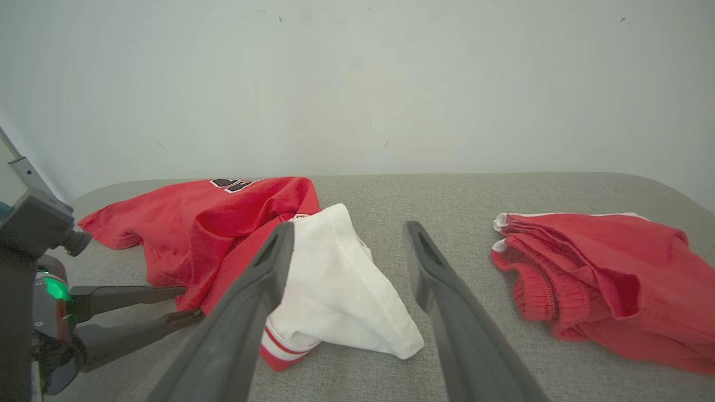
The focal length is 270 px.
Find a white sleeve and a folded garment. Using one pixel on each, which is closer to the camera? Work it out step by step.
White sleeve: at (341, 291), depth: about 18.9 cm
Folded garment: at (603, 279), depth: about 15.6 cm
Comparison: 15.6 < 18.9
Closer: folded garment
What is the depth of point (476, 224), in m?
0.293
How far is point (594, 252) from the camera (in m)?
0.173
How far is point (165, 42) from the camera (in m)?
0.532
